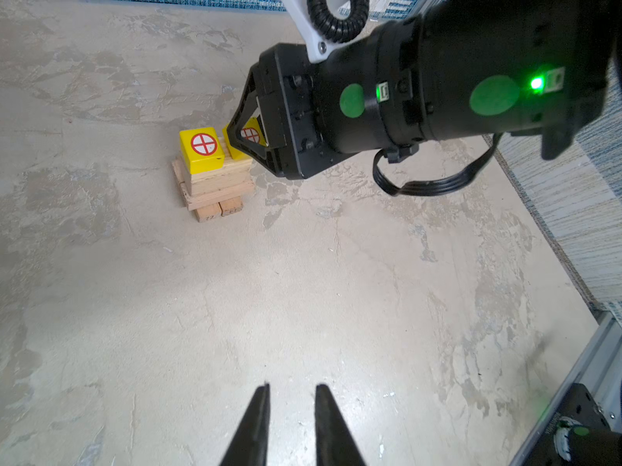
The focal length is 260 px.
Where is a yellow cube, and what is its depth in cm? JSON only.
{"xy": [203, 154], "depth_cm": 21.6}
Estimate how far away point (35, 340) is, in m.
0.212
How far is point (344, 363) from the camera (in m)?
0.294
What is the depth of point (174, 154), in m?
0.307
